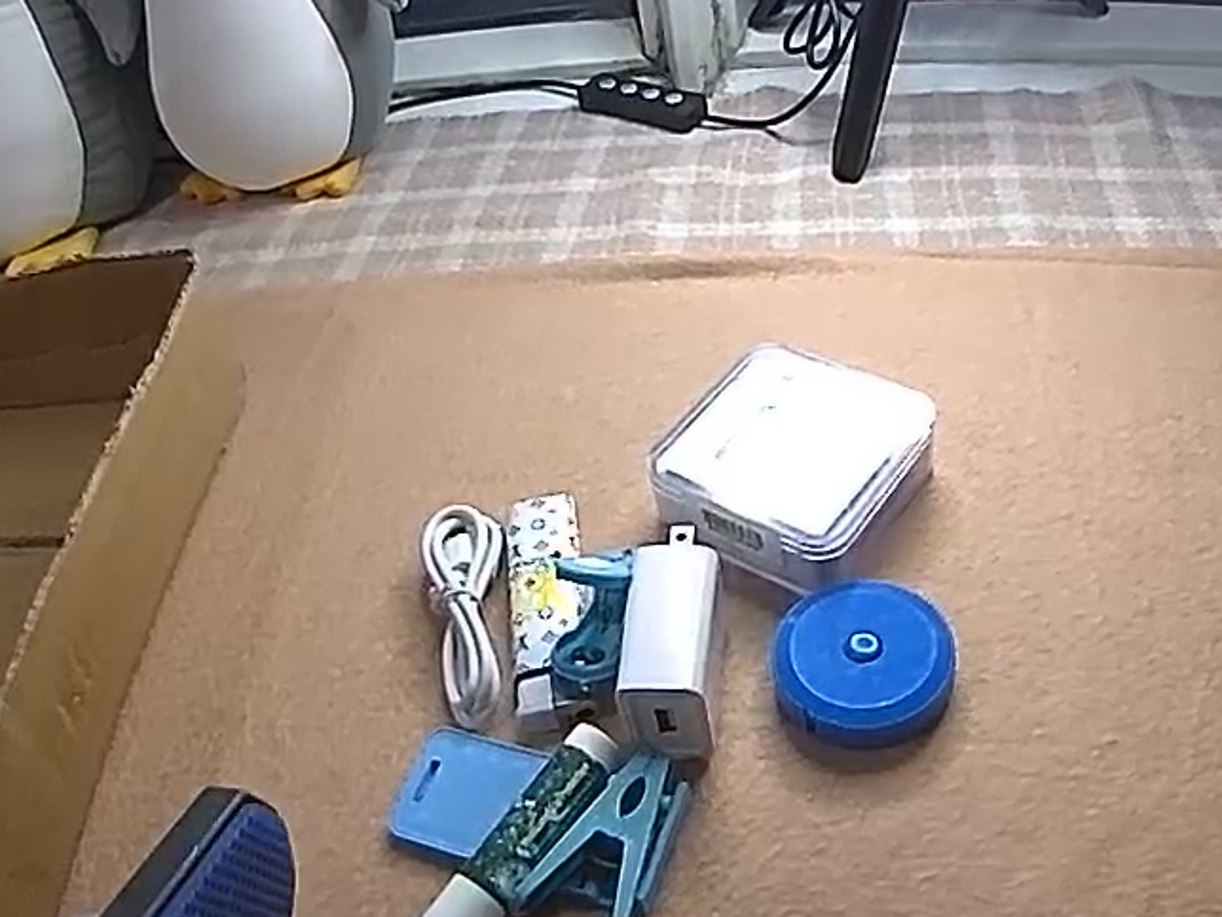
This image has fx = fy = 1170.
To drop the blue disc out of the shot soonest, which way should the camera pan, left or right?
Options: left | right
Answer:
left
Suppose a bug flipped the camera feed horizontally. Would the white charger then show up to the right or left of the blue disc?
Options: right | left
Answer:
right
